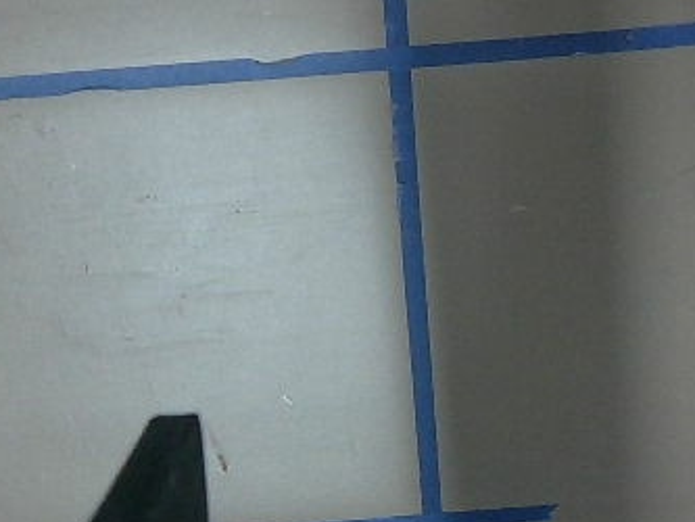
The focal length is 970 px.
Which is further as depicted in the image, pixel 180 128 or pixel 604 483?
pixel 604 483

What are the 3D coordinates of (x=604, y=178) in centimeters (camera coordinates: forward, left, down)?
(42.8, -11.6, -3.7)

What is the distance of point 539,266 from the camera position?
441mm

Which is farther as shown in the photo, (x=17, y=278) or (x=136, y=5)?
(x=17, y=278)

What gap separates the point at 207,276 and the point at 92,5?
130 millimetres

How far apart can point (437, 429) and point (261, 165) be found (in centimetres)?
15.2

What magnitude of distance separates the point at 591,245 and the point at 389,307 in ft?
0.322

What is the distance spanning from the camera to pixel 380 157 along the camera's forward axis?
431 mm

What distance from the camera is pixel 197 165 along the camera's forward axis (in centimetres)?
43.5

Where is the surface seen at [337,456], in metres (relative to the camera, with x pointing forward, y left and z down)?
(0.478, 0.005, 0.095)

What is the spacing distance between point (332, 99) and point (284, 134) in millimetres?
27

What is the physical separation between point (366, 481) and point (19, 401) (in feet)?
0.555

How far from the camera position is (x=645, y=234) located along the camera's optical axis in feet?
1.423

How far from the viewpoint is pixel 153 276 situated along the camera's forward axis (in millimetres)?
452

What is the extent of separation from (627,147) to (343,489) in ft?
0.705

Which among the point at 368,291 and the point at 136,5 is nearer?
the point at 136,5

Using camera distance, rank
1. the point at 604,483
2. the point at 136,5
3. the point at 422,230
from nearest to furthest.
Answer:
the point at 136,5 → the point at 422,230 → the point at 604,483

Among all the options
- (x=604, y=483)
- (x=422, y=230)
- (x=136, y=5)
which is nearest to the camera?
(x=136, y=5)

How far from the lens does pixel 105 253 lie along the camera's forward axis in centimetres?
45.0

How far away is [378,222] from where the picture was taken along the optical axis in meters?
0.441

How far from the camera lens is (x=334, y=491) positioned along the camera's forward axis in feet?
1.588

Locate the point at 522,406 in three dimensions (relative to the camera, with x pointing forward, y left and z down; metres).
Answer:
(0.462, -0.084, 0.069)

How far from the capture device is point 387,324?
17.95 inches
